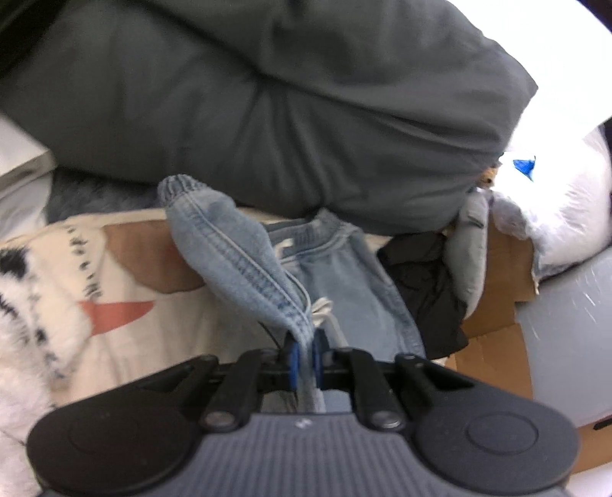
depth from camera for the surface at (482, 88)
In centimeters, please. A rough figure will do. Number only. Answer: 29
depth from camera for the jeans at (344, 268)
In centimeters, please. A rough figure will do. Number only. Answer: 42
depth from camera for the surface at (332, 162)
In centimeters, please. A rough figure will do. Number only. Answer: 35
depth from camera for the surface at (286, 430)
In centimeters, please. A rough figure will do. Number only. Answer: 5
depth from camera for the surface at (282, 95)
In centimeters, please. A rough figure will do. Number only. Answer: 26
